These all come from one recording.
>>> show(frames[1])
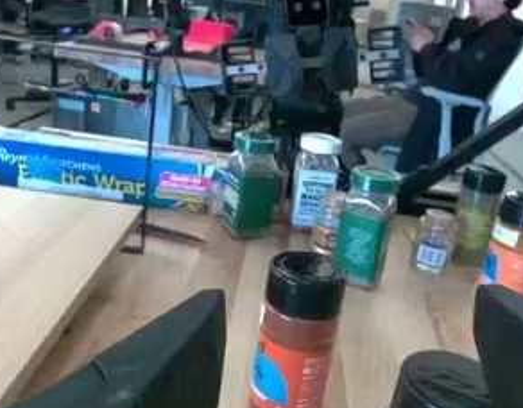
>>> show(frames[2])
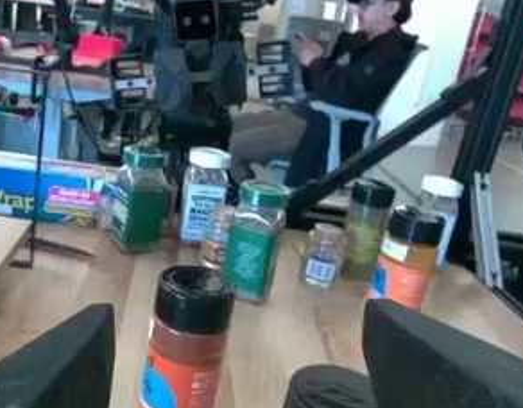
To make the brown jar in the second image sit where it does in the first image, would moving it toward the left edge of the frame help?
no
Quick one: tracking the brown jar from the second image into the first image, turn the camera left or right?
right
